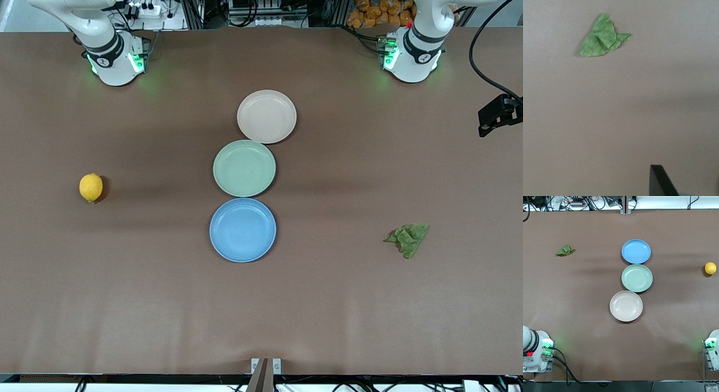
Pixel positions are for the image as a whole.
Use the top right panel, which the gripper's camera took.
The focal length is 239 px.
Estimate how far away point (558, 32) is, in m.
0.592
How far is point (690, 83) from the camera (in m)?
0.607
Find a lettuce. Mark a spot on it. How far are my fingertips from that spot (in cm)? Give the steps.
Where the fingertips would meet: pixel (580, 176), depth ≈ 16.4 cm
Lettuce: pixel (604, 35), depth ≈ 57.0 cm
Forward = object depth − fingertip depth = 57.0 − 16.4 = 40.6 cm
Right of the fingertips ≈ 3.3 cm
Down from the fingertips ≈ -18.2 cm
Total distance = √(forward² + right² + down²) = √(40.6² + 3.3² + (-18.2)²) = 44.6 cm
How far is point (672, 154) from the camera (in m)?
0.644
